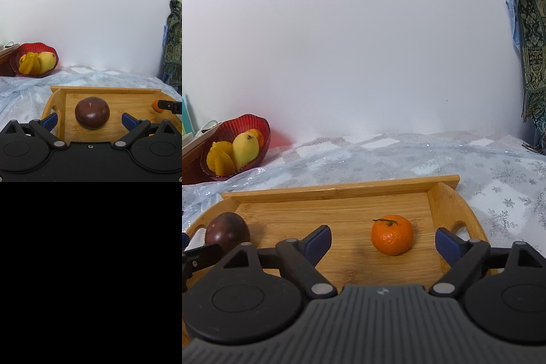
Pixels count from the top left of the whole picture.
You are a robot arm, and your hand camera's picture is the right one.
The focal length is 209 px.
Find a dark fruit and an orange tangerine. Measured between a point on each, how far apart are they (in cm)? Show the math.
Dark fruit: at (227, 228), depth ≈ 18.7 cm
Orange tangerine: at (392, 235), depth ≈ 18.1 cm
Gap across the image ≈ 19.0 cm
Depth gap = 18.7 - 18.1 = 0.6 cm
Straight-line distance = sqrt(gap across the image^2 + depth gap^2) = sqrt(19.0^2 + 0.6^2) = 19.0 cm
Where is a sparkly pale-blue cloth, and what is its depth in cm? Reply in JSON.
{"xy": [526, 201], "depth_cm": 23.8}
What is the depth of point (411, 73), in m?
0.486
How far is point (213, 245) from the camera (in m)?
0.164
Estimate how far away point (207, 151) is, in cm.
42.0
